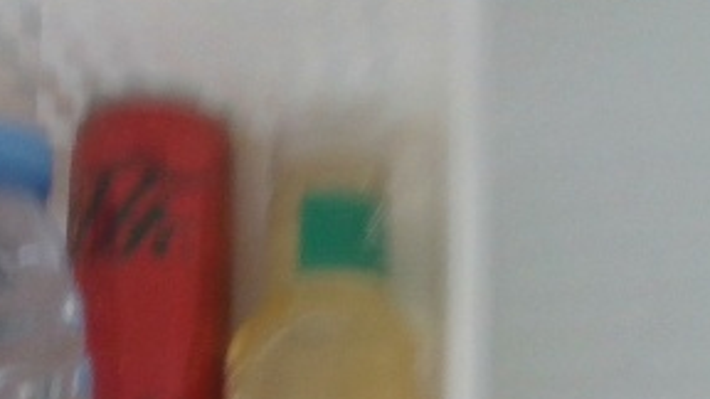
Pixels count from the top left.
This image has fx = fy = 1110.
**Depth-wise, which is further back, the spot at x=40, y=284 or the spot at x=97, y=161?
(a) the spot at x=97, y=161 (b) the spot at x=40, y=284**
(a)

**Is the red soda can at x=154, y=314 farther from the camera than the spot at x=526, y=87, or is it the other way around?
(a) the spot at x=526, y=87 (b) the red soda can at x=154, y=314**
(a)

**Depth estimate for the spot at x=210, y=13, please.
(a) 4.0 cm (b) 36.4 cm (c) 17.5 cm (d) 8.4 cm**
(b)

